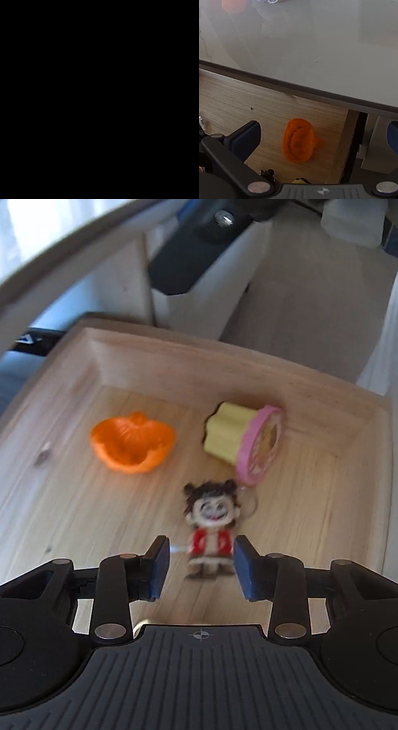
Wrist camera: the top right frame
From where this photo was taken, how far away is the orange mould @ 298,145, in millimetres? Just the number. 293
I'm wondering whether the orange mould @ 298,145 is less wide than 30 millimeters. no
